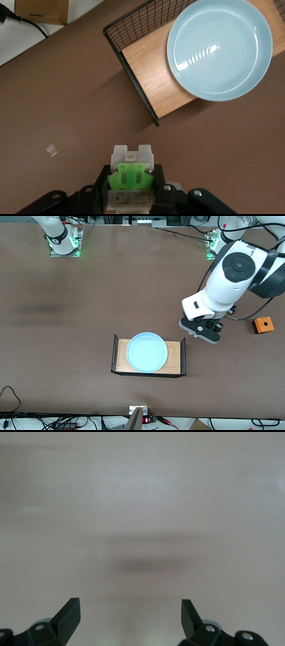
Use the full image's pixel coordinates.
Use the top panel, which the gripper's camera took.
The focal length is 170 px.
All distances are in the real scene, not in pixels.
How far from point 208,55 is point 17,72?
52.1 cm

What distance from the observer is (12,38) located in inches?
19.29

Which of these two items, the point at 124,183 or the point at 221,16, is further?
the point at 221,16

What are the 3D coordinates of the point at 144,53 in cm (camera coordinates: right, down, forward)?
(0.2, -10.4, 32.6)

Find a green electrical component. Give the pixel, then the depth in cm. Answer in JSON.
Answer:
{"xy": [131, 171], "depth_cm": 13.7}

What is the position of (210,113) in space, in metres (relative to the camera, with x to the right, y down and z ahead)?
(0.191, 0.013, 0.490)

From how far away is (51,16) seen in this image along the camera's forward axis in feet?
1.480

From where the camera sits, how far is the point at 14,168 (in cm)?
51.3

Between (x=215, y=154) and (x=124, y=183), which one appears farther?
(x=215, y=154)

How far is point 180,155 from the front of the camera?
1.636ft

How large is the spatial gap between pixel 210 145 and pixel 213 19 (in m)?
0.330

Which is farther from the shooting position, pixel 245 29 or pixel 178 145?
pixel 178 145

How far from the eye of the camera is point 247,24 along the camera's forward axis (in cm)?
31.6

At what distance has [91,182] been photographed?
0.510 m

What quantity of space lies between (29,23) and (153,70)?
0.413 meters

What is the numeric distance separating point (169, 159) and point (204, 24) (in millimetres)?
356

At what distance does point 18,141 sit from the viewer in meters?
0.509

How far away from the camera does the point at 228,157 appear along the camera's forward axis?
495 millimetres
